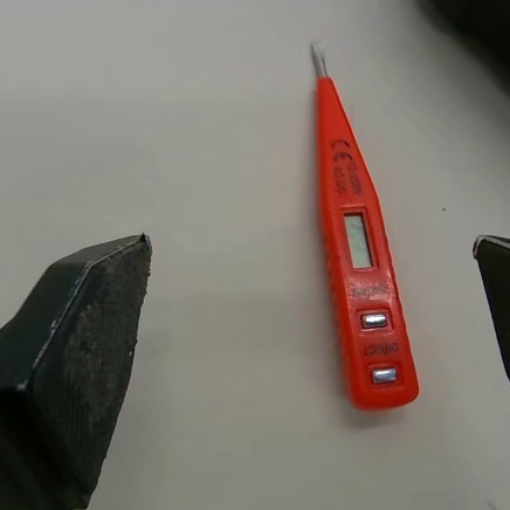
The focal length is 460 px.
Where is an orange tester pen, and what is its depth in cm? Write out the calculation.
Position in the image: (359, 274)
Edge pixels: (321, 232), (383, 222)
Span in the image = √((383 - 321)² + (232 - 222)²) = 63 px
Real span ≈ 1.9 cm
Depth = focal length × real span / span in the image = 460 × 1.9 / 63 = 13.9 cm
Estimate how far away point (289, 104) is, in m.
0.164
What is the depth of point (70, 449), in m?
0.063
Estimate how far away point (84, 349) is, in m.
0.066
